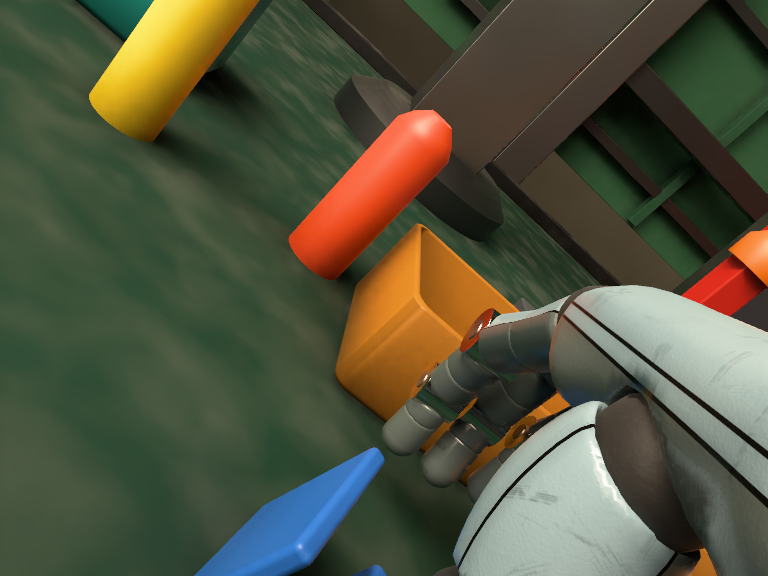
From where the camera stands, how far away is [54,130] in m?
0.279

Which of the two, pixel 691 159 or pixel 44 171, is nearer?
pixel 44 171

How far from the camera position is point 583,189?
403.5cm

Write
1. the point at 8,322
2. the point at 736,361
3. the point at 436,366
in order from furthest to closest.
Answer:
the point at 436,366 > the point at 8,322 > the point at 736,361

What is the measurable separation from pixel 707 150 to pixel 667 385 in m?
1.896

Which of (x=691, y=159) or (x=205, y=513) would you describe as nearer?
(x=205, y=513)

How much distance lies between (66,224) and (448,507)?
190 mm

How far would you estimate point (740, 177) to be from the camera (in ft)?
5.882

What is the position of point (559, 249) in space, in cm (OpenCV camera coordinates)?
(32.2, -7.1, 123.1)

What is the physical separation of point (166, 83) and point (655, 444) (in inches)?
11.11

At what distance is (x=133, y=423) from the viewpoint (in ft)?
0.641

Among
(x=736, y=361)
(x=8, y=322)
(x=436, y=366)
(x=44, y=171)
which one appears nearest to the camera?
(x=736, y=361)

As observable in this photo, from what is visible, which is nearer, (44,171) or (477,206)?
(44,171)

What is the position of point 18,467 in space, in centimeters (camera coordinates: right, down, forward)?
(-8.7, 4.3, 16.0)

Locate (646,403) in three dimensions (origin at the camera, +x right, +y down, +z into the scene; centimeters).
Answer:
(4.0, 1.8, 10.3)

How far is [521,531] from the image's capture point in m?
0.103

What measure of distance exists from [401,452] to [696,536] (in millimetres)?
148

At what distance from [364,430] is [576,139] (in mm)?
1771

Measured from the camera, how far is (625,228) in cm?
411.8

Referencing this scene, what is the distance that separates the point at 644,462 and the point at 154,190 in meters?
0.259

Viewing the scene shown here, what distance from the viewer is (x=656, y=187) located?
1.900 metres

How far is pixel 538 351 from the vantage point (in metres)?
0.168

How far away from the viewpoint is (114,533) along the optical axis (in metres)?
0.166
